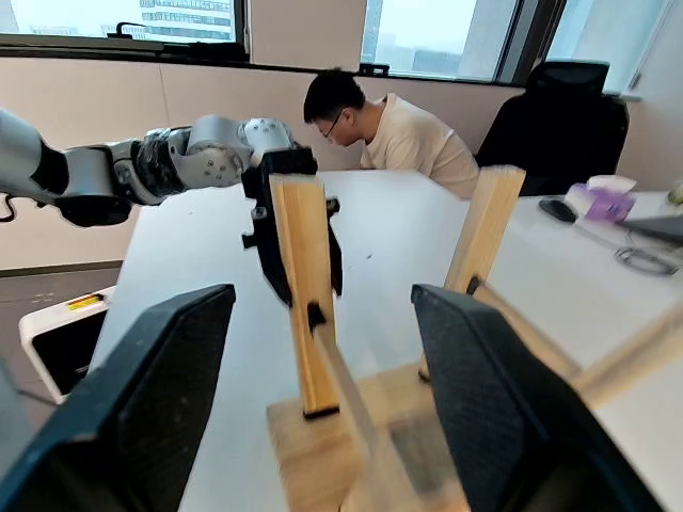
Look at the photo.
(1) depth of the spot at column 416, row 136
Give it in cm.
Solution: 104.6
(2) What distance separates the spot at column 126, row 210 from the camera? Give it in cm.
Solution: 35.0
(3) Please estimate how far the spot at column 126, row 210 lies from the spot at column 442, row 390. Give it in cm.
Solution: 38.2
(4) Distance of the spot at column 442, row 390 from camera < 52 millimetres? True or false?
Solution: false
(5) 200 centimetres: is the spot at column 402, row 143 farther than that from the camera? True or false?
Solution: false
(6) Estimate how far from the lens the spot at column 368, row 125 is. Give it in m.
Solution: 1.115
